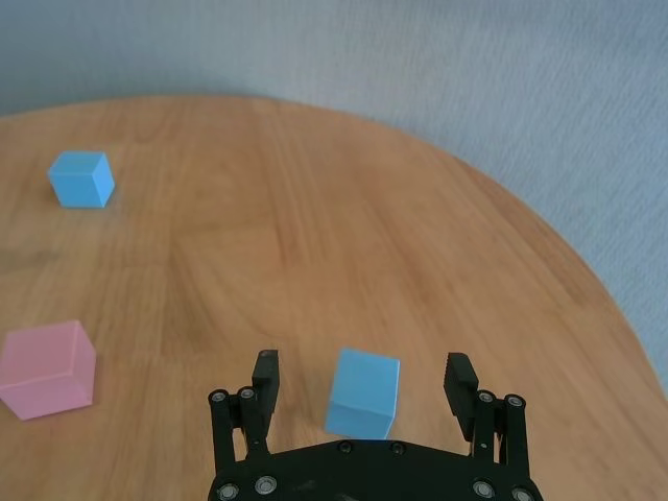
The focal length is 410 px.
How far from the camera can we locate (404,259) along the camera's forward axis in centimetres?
30.1

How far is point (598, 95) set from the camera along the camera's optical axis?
0.398 metres

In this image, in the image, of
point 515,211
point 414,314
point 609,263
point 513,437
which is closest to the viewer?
point 513,437

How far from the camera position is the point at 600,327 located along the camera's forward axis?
27.0 centimetres

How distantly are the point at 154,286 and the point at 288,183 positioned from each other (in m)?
0.149

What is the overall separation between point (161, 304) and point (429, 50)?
0.351 m

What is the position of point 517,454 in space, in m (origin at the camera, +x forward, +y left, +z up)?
(0.118, -0.053, -0.058)

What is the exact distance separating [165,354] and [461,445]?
0.535 ft

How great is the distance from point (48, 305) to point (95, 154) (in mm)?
125

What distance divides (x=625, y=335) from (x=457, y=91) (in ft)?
0.934

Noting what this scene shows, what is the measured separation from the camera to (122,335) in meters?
0.231

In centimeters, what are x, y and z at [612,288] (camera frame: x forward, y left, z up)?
(53.1, -36.2, -4.6)

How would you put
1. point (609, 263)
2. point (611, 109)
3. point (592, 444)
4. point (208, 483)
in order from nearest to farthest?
point (208, 483) < point (592, 444) < point (611, 109) < point (609, 263)

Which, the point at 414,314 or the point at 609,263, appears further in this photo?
the point at 609,263

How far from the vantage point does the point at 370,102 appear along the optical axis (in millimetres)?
464

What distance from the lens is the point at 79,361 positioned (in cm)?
19.0

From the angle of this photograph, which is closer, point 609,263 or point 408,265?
point 408,265

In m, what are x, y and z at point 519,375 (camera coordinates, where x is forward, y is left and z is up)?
(0.237, -0.107, -0.071)

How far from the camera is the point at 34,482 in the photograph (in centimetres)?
17.4

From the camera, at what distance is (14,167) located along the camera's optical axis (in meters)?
0.336

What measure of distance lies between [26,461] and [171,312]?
9.5 centimetres

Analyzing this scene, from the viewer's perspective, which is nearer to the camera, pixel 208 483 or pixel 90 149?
pixel 208 483

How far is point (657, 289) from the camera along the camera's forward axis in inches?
20.26
